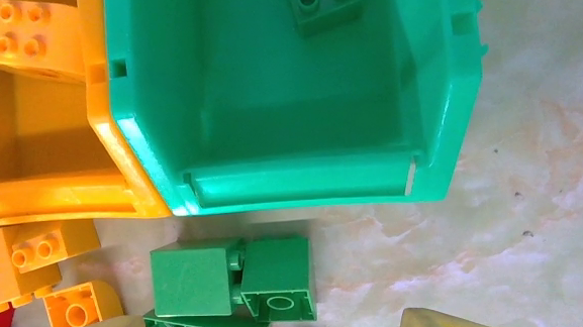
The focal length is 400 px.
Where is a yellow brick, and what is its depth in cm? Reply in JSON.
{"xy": [31, 41], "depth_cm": 18.3}
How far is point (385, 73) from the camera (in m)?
0.193
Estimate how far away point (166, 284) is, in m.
0.188
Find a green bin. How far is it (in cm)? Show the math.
Position in the image: (445, 87)
Opposite edges: (108, 75), (481, 75)
Apparent size = 481 - 108 = 373 px
Physical size: about 12.2 cm
Depth = focal length * physical size / apparent size = 400 * 12.2 / 373 = 13.1 cm
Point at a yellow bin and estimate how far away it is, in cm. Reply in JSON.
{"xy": [91, 87], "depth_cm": 14.1}
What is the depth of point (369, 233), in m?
0.199
